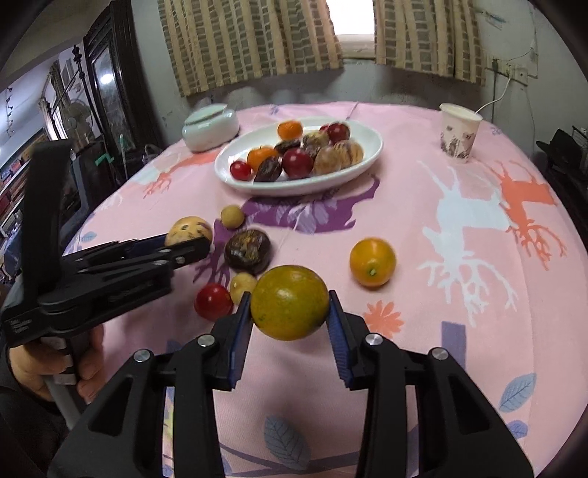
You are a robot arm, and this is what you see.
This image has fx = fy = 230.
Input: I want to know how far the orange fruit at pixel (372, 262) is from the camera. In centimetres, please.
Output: The depth is 15.4 cm.
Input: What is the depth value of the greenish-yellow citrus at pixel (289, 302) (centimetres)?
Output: It's 9.6 cm away.
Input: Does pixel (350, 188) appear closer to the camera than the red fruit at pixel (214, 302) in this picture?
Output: Nope.
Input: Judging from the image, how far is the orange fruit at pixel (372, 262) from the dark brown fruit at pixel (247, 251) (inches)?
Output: Around 4.0 in.
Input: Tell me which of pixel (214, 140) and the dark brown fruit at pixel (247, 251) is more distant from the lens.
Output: It would be pixel (214, 140).
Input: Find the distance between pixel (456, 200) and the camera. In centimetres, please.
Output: Approximately 21.8 cm.
